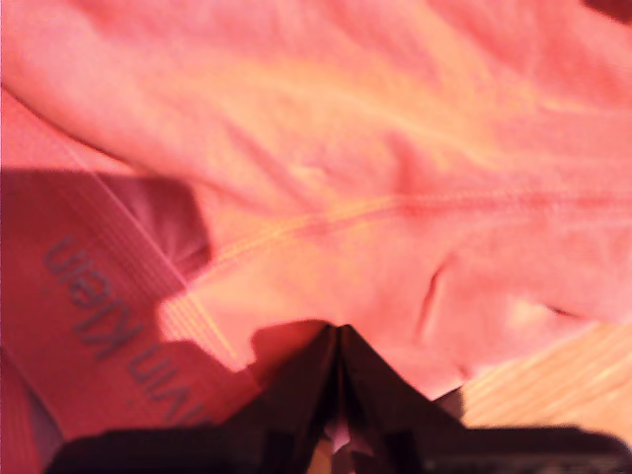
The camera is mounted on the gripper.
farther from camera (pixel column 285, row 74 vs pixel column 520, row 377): Pixel column 520, row 377.
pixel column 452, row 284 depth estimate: 13.3 centimeters.
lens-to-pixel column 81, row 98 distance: 10.1 centimeters.
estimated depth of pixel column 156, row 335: 11.0 centimeters.
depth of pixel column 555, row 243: 13.5 centimeters.
